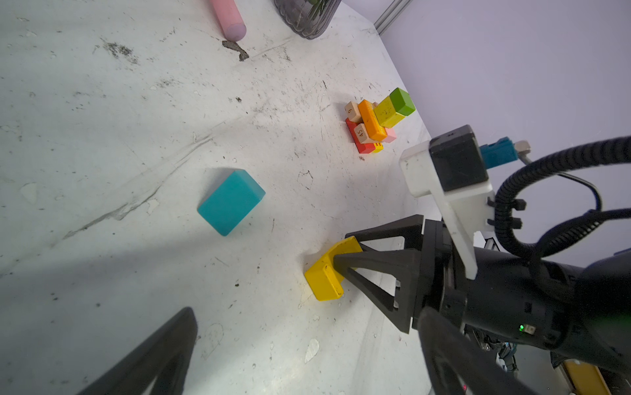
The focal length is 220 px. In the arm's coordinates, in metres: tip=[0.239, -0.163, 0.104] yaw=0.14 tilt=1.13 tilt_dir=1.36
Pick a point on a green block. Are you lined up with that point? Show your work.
Green block: at (402, 102)
Spot straight below the gripper: (231, 330)
Offset right in the picture ≈ 0.164 m
Offset up in the picture ≈ 0.258 m
Picture right, in the arm's axes = (cos(yaw), sin(yaw)) = (cos(0.14), sin(0.14)) = (0.990, 0.140)
Picture up, in the arm's axes = (-sin(yaw), cos(yaw)) = (-0.140, 0.990)
Move = offset right * picture right + offset up * picture up = 0.164 * (0.990, 0.140) + 0.258 * (-0.140, 0.990) = (0.126, 0.278) m
Goal = tip + move = (0.239, -0.163) + (0.126, 0.278) = (0.365, 0.115) m
Length of the move = sqrt(0.126^2 + 0.278^2) = 0.305 m
Lined up (within 0.02 m)? 0.305 >= 0.02, so no
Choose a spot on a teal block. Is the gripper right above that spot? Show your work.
Teal block: at (240, 194)
Spot straight below the gripper: (231, 330)
Offset right in the picture ≈ -0.018 m (measured in the arm's xy plane; from this camera angle, the point appears right of the landing spot)
Offset up in the picture ≈ 0.085 m
Picture right, in the arm's axes = (cos(yaw), sin(yaw)) = (cos(0.14), sin(0.14)) = (0.990, 0.140)
Picture up, in the arm's axes = (-sin(yaw), cos(yaw)) = (-0.140, 0.990)
Move = offset right * picture right + offset up * picture up = -0.018 * (0.990, 0.140) + 0.085 * (-0.140, 0.990) = (-0.030, 0.082) m
Goal = tip + move = (0.239, -0.163) + (-0.030, 0.082) = (0.209, -0.081) m
Length of the move = sqrt((-0.030)^2 + 0.082^2) = 0.087 m
Lined up (within 0.02 m)? 0.087 >= 0.02, so no
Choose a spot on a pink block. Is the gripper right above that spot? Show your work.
Pink block: at (391, 137)
Spot straight below the gripper: (231, 330)
Offset right in the picture ≈ 0.200 m
Offset up in the picture ≈ 0.252 m
Picture right, in the arm's axes = (cos(yaw), sin(yaw)) = (cos(0.14), sin(0.14)) = (0.990, 0.140)
Picture up, in the arm's axes = (-sin(yaw), cos(yaw)) = (-0.140, 0.990)
Move = offset right * picture right + offset up * picture up = 0.200 * (0.990, 0.140) + 0.252 * (-0.140, 0.990) = (0.163, 0.277) m
Goal = tip + move = (0.239, -0.163) + (0.163, 0.277) = (0.402, 0.114) m
Length of the move = sqrt(0.163^2 + 0.277^2) = 0.321 m
Lined up (within 0.02 m)? 0.321 >= 0.02, so no
